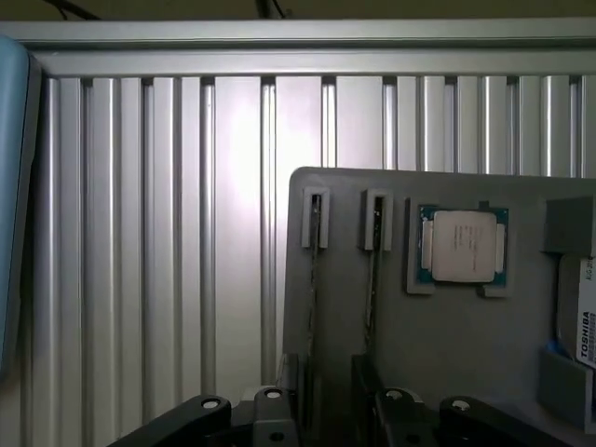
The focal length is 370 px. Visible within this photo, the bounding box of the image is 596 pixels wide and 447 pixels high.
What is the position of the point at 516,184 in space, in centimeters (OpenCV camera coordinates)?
(13.8, -2.7, 22.9)

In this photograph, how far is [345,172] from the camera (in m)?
0.231

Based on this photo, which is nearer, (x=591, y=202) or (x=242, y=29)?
(x=591, y=202)

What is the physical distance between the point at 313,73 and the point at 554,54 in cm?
15.8

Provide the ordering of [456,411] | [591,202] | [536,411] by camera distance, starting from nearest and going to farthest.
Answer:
[456,411], [591,202], [536,411]

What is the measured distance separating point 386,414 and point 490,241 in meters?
0.161

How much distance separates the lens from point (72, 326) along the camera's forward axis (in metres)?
0.239

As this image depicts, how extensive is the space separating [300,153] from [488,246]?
0.128 m

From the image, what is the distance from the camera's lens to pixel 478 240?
21.6 cm

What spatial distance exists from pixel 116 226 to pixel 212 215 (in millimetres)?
64

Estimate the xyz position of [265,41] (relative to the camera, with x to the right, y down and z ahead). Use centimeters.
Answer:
(-2.0, -12.2, 23.8)

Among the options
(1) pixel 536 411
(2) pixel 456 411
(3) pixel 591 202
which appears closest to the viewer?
(2) pixel 456 411

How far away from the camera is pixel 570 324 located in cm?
21.0

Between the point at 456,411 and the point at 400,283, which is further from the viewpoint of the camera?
the point at 400,283

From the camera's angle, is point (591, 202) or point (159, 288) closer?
point (591, 202)

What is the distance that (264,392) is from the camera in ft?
0.331

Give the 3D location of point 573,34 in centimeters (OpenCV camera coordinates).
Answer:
(17.8, -12.4, 23.4)

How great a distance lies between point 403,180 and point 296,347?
0.125 m

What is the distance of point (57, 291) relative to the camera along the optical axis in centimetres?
23.9

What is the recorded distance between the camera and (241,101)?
0.239 meters

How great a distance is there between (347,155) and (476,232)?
0.298 ft

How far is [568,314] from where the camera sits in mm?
212

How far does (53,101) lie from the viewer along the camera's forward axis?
0.785 feet
